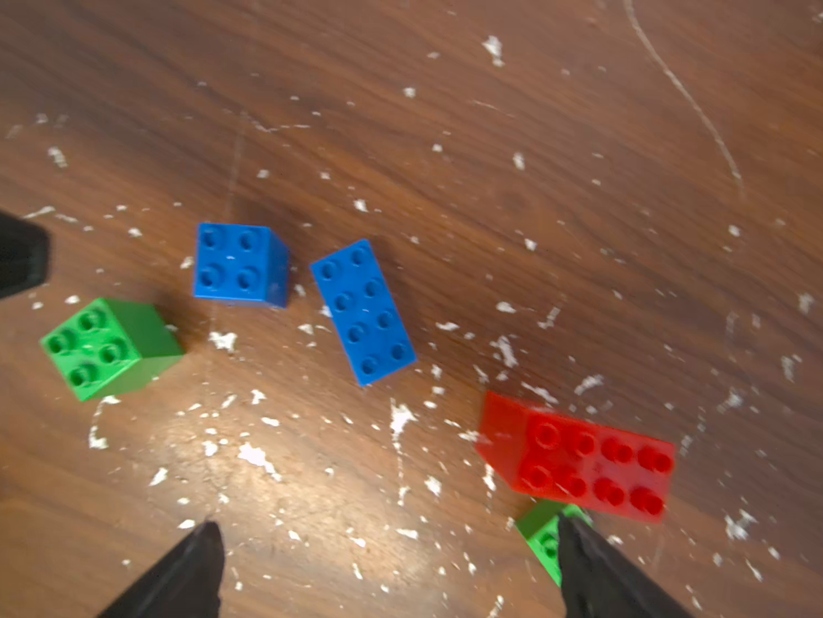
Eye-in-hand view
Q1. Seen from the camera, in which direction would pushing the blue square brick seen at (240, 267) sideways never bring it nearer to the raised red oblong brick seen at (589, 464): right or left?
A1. left

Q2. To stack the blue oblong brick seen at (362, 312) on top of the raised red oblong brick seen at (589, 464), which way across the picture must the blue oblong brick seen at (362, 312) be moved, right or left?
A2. right

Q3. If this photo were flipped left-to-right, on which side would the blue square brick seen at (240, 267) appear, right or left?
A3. right

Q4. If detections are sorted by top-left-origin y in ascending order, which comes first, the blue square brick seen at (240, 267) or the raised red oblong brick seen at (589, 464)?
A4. the blue square brick

